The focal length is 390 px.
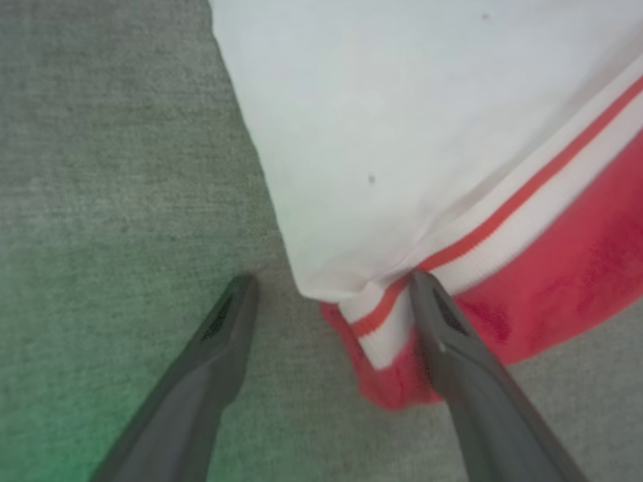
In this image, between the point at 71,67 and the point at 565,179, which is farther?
the point at 565,179

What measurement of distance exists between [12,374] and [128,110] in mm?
57

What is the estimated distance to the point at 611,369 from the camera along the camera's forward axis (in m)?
0.116

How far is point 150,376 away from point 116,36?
72 mm

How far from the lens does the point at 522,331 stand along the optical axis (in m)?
0.105

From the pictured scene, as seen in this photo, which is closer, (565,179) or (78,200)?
(78,200)

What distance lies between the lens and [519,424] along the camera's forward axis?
0.201 feet

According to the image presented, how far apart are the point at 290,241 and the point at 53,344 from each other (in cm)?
5.1

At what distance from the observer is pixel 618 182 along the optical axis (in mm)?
107

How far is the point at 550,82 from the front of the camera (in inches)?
3.97

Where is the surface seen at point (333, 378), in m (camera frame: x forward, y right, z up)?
(0.092, 0.003, -0.032)

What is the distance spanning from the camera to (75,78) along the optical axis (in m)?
0.078

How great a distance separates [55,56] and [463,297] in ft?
0.355

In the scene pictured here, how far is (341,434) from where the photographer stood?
9.3 cm

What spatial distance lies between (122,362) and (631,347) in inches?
5.71

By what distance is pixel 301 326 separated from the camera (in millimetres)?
89

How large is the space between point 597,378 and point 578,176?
6.3 cm

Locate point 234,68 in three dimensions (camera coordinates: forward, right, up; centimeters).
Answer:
(8.6, -2.0, 3.9)

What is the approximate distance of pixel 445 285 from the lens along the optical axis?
0.324 ft

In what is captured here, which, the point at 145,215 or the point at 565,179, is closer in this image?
the point at 145,215

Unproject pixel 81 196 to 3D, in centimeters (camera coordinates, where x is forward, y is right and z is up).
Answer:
(7.8, -4.8, 0.9)
